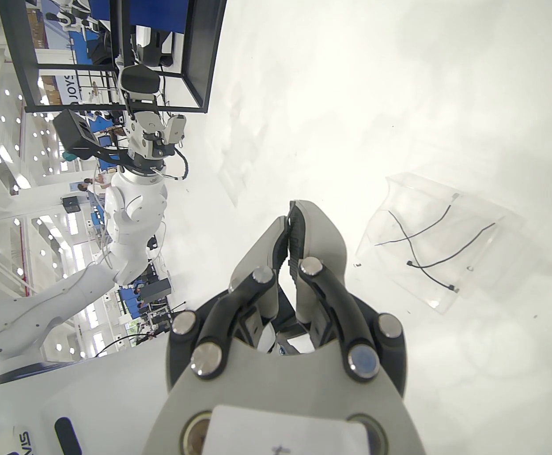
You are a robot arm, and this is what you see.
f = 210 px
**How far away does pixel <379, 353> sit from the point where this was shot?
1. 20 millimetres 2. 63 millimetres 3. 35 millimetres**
2.

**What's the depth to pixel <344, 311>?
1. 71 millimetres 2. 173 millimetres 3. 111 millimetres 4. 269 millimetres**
1.

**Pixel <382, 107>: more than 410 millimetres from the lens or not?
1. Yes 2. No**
2.

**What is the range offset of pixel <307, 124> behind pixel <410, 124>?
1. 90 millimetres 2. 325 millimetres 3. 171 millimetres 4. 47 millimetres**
1.

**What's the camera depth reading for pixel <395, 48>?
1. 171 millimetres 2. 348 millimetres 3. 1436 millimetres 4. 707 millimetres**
1.

